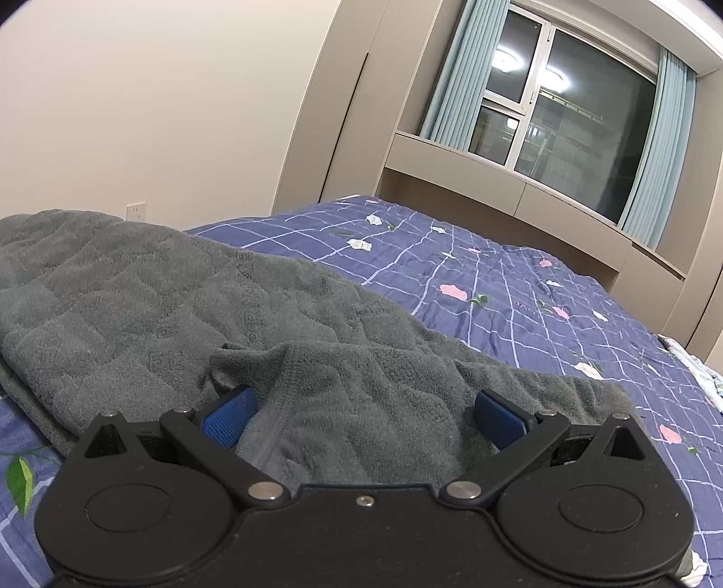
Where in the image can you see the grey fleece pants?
(180, 298)
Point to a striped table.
I can't answer that: there isn't a striped table in the photo.
